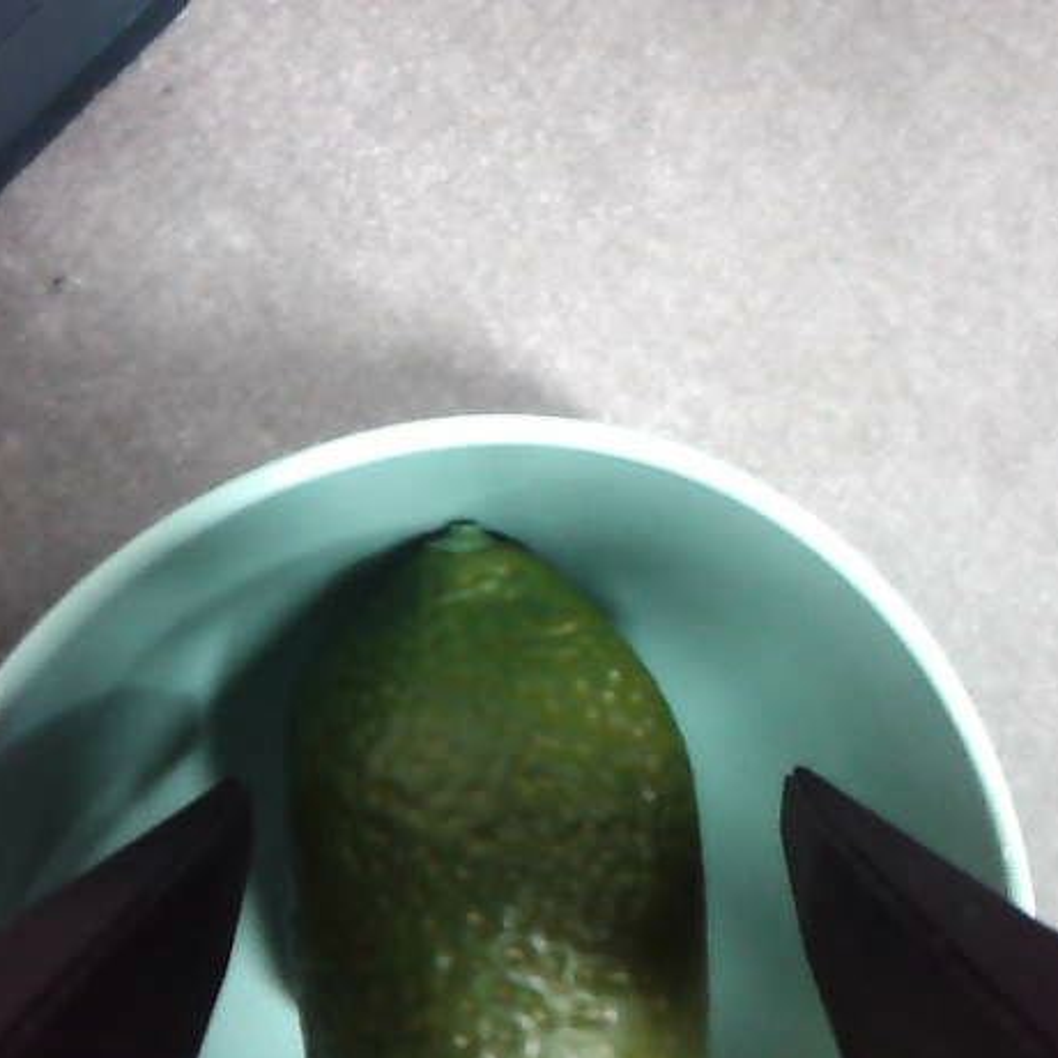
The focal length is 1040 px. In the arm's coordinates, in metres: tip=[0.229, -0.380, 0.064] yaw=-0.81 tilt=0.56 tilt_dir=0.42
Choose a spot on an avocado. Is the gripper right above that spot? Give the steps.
Avocado: pixel (495, 810)
Spot straight below the gripper: (529, 804)
Offset right in the image ≈ -0.006 m
Offset up in the image ≈ 0.001 m
Image right, in the arm's axes = (cos(yaw), sin(yaw)) = (cos(-0.81), sin(-0.81)) = (0.689, -0.724)
Image up, in the arm's axes = (-sin(yaw), cos(yaw)) = (0.724, 0.689)
Move = offset right · image right + offset up · image up = -0.006 · (0.689, -0.724) + 0.001 · (0.724, 0.689) = (-0.003, 0.005) m
New position = tip + move = (0.229, -0.380) + (-0.003, 0.005) = (0.226, -0.375) m
Length of the move = √((-0.003)² + 0.005²) = 0.006 m
Lined up (within 0.02 m)? 0.006 < 0.02, so yes
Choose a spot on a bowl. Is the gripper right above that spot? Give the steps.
Bowl: pixel (143, 691)
Spot straight below the gripper: (529, 804)
Offset right in the image ≈ -0.045 m
Offset up in the image ≈ 0.014 m
Image right, in the arm's axes = (cos(yaw), sin(yaw)) = (cos(-0.81), sin(-0.81)) = (0.689, -0.724)
Image up, in the arm's axes = (-sin(yaw), cos(yaw)) = (0.724, 0.689)
Move = offset right · image right + offset up · image up = -0.045 · (0.689, -0.724) + 0.014 · (0.724, 0.689) = (-0.021, 0.042) m
New position = tip + move = (0.229, -0.380) + (-0.021, 0.042) = (0.208, -0.338) m
Length of the move = √((-0.021)² + 0.042²) = 0.047 m
Lined up (within 0.02 m)? 0.047 ≥ 0.02, so no
